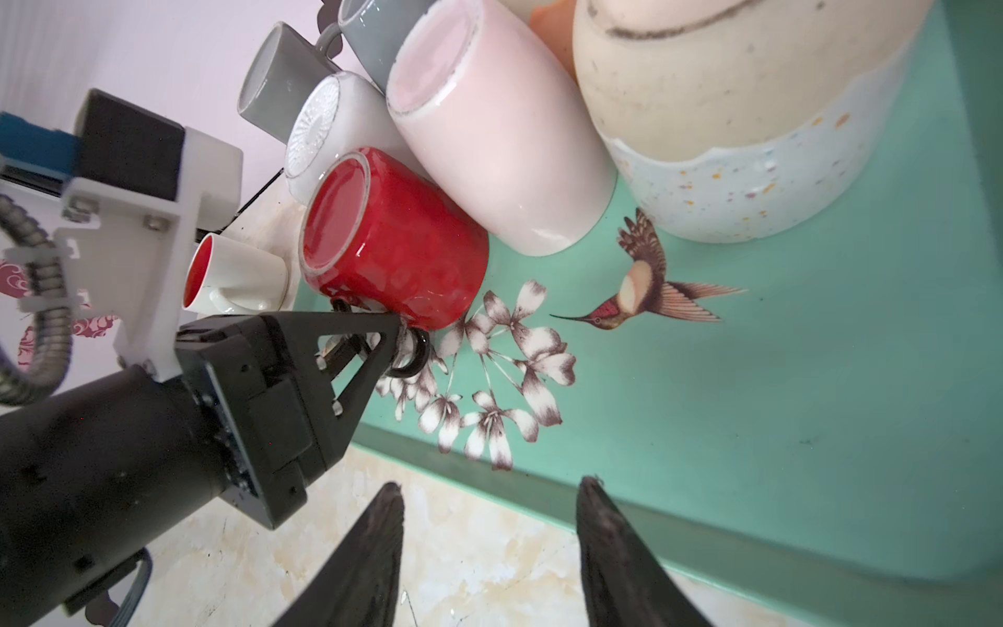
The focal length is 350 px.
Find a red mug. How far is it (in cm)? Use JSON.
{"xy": [392, 246], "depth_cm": 18.5}
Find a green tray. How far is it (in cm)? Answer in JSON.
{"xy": [789, 438], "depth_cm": 12.7}
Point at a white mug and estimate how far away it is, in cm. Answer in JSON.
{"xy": [238, 277], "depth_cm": 38.9}
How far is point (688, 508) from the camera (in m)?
0.139
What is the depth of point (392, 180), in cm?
18.4
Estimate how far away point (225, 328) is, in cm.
14.5
